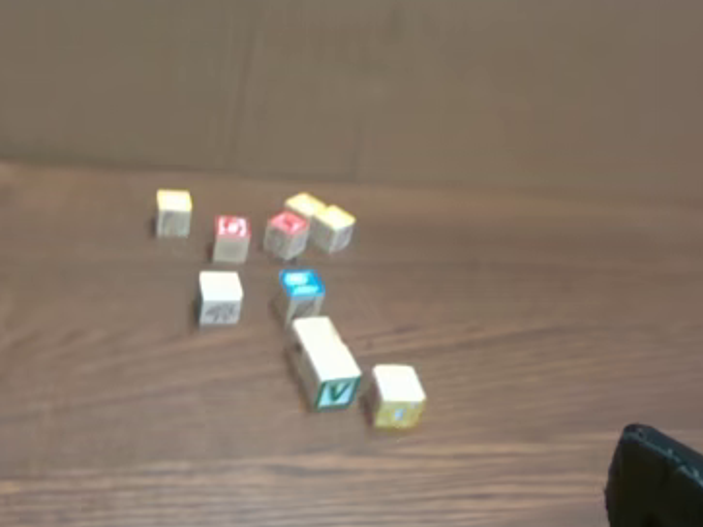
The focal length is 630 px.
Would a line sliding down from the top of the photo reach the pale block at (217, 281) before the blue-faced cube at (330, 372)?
yes
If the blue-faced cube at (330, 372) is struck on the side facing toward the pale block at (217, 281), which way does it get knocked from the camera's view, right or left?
right
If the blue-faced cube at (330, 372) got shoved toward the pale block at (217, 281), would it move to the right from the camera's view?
no
